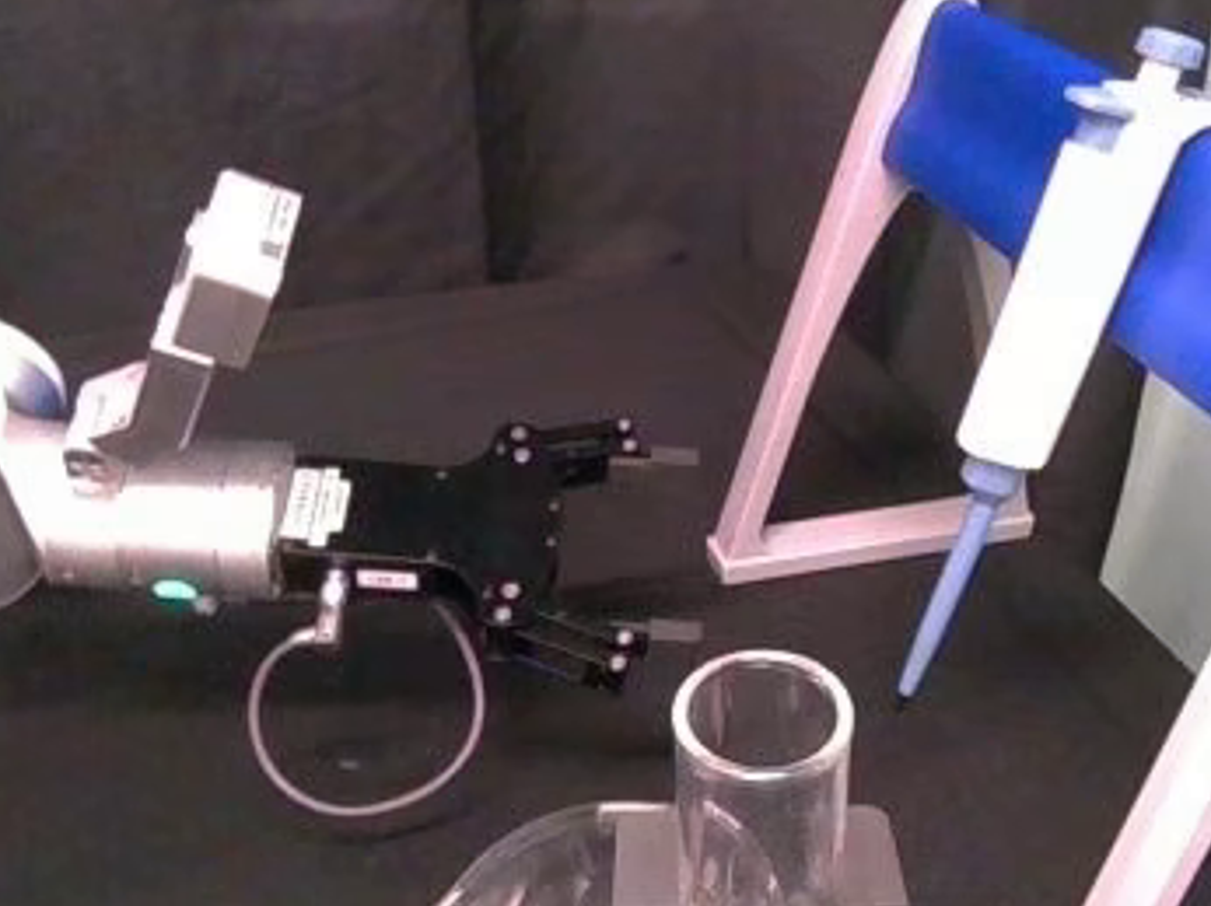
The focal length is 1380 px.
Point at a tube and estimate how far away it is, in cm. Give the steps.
Pixel: (764, 722)
Opposite edges: (687, 892), (834, 892)
Apparent size = 834 − 687 = 147 px
Physical size ≈ 1.5 cm
Depth = focal length × physical size / apparent size = 1380 × 1.5 / 147 = 14.1 cm
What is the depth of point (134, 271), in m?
0.86
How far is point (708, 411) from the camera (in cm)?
79.8
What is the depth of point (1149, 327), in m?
0.41
